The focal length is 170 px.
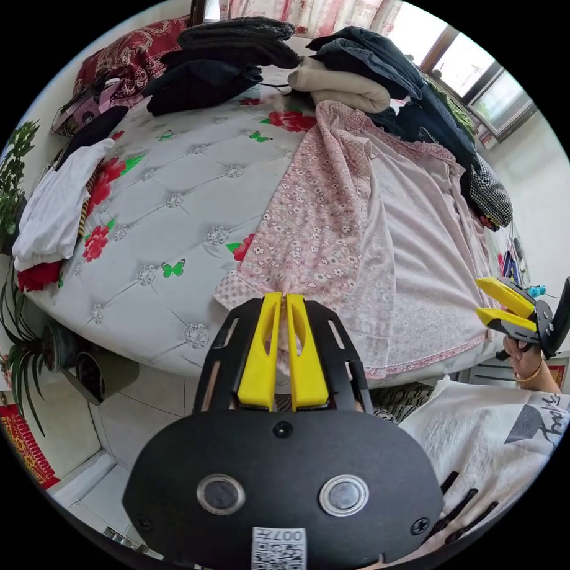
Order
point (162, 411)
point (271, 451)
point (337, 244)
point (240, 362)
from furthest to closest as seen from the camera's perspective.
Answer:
point (162, 411) > point (337, 244) > point (240, 362) > point (271, 451)

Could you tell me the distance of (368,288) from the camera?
0.737 feet

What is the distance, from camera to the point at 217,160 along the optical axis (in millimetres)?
252

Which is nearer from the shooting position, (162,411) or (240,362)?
(240,362)

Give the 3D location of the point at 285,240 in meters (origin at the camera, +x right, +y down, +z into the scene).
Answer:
(0.000, -0.059, 0.227)

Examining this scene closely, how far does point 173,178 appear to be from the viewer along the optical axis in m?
0.234

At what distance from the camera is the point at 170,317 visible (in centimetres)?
18.4

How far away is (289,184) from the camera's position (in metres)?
0.248

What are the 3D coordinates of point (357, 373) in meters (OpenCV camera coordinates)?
(0.032, 0.039, 0.067)

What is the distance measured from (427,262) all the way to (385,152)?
11.47 inches

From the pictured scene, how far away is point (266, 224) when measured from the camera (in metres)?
0.229

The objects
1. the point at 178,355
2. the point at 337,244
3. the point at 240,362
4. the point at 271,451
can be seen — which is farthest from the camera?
the point at 337,244

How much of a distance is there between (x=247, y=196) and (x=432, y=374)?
1.411ft

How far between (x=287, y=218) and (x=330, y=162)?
0.485 feet

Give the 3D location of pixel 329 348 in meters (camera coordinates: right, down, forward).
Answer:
(0.021, 0.030, 0.078)

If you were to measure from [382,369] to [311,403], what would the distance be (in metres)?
0.189

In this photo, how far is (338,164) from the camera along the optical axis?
24.9cm

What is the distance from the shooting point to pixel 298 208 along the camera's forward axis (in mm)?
243

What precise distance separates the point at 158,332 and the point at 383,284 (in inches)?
12.21

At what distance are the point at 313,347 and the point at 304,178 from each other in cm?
27.0

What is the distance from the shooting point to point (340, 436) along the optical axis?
0.132 ft

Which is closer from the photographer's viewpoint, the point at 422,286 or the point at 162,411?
the point at 422,286

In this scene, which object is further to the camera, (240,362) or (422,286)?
(422,286)
